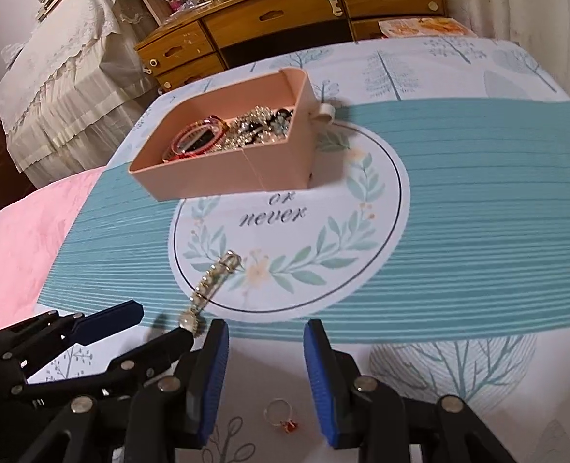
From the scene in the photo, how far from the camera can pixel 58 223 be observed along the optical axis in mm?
656

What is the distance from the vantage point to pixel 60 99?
3.532ft

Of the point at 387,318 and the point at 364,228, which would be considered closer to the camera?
the point at 387,318

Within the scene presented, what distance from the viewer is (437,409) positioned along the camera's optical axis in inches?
2.52

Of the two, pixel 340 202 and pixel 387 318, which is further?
pixel 340 202

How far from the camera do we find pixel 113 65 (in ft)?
3.227

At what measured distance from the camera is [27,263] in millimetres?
626

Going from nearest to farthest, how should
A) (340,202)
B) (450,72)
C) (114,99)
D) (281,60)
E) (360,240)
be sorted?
(360,240)
(340,202)
(450,72)
(281,60)
(114,99)

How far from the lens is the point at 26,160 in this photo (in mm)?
1492

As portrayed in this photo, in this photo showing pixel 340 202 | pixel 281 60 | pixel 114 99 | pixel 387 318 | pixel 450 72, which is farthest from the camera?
pixel 114 99

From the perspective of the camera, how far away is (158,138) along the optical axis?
0.300 meters

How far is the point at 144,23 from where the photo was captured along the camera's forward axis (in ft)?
3.402

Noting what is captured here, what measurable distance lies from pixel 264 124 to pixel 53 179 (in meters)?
2.120

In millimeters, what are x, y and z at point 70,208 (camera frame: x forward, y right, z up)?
(666, -592, 74)

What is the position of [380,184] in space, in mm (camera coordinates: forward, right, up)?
(209, 70, 35)

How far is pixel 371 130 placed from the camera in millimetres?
247

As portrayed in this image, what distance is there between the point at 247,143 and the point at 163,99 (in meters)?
0.355

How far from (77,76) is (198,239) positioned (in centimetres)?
139.6

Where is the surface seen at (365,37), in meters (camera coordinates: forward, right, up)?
(0.828, 0.285, 0.666)

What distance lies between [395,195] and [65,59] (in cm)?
161.5

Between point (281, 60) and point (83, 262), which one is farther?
point (281, 60)

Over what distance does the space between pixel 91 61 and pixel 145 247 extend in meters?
1.274

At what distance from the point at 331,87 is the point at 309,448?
1.118ft
